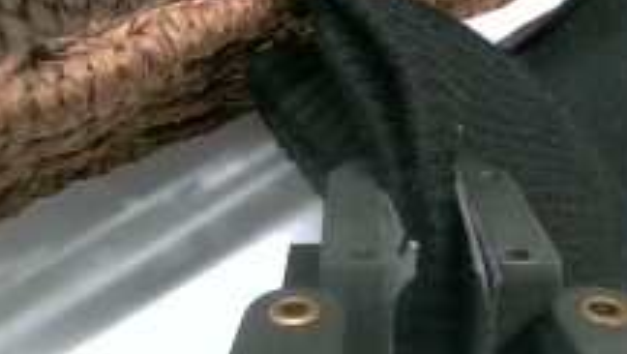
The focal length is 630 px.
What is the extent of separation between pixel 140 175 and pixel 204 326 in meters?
0.040

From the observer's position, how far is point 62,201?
15.2 cm

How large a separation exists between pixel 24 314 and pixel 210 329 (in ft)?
0.134

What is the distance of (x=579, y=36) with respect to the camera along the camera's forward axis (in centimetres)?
20.1

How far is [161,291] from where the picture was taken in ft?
0.501

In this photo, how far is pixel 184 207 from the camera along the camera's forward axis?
0.160m

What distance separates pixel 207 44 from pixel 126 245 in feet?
0.213

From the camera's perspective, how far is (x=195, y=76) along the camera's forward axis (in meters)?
0.133

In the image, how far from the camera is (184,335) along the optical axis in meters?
0.151

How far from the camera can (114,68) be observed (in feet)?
0.332

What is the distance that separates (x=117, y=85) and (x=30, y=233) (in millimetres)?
63

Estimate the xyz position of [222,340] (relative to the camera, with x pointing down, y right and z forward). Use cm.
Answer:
(3.9, -2.2, 15.3)

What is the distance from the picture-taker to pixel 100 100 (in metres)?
0.102

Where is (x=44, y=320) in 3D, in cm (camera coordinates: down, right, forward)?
(3.2, -6.0, 14.5)

